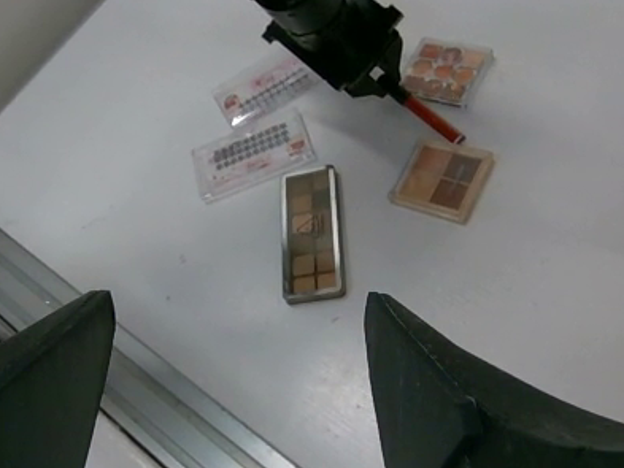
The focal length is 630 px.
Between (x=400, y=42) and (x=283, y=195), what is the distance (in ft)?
0.556

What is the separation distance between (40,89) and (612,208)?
67.0 cm

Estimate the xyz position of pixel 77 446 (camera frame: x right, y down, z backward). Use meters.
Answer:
(-0.046, 0.042, -0.119)

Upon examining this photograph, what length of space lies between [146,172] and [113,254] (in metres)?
0.099

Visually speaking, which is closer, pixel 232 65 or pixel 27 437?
pixel 27 437

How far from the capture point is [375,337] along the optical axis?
0.135 meters

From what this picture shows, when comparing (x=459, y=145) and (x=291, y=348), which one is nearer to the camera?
(x=291, y=348)

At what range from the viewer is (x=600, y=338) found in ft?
1.472

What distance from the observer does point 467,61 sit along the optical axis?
1.956 ft

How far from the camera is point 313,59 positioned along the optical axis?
1.640 feet

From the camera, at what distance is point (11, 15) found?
2.607ft

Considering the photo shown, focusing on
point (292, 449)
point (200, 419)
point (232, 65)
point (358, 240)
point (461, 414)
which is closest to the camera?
point (461, 414)

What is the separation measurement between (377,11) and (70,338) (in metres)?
0.438

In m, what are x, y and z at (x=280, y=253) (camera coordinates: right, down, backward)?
(-0.029, 0.017, -0.556)

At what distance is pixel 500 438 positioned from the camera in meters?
0.067

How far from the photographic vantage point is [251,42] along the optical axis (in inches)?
27.57

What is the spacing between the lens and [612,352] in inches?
17.41

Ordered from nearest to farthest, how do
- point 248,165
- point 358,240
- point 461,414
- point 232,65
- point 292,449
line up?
point 461,414 → point 292,449 → point 358,240 → point 248,165 → point 232,65

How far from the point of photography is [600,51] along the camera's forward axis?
1.847 ft

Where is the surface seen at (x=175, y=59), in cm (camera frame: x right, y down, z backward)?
(-16.3, -20.8, -72.7)

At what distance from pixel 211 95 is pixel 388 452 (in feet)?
1.972

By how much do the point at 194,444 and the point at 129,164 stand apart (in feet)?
1.036

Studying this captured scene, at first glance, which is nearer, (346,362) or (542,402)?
(542,402)
